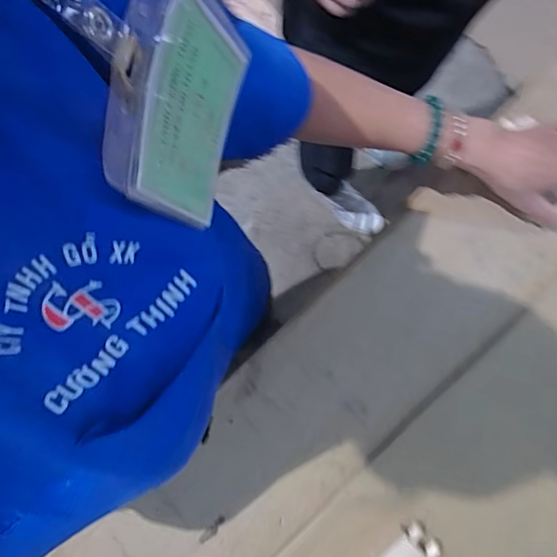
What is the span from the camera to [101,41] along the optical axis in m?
0.158

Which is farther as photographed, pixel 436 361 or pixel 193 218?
pixel 436 361

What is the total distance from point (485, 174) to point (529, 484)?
0.990 feet

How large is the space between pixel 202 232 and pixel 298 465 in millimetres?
315

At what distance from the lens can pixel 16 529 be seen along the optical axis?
0.771ft

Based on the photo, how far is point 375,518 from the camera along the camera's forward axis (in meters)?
0.437

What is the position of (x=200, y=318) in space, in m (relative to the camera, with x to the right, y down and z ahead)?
(-0.037, 0.019, 0.226)

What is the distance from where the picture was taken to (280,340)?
48.1 centimetres

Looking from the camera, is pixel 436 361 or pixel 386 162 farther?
pixel 386 162

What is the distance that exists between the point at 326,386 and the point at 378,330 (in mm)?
79

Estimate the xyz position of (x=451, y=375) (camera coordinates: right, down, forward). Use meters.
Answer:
(0.180, 0.100, 0.468)

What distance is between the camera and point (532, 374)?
45.8 cm

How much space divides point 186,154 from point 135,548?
41.2cm

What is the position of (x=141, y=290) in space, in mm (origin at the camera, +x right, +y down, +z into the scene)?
(-59, 5, 204)

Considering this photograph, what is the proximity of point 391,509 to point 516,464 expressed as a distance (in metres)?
0.133

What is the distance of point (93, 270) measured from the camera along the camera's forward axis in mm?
189

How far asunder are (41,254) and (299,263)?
108.0 cm

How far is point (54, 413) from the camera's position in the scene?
0.203m

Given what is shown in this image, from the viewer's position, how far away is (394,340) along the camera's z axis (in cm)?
47.4

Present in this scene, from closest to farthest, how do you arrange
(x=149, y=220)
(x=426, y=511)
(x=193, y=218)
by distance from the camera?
(x=149, y=220) < (x=193, y=218) < (x=426, y=511)

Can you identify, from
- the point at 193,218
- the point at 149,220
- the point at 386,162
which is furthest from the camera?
the point at 386,162

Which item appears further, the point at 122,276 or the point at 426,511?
the point at 426,511

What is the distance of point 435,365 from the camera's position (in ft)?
1.534
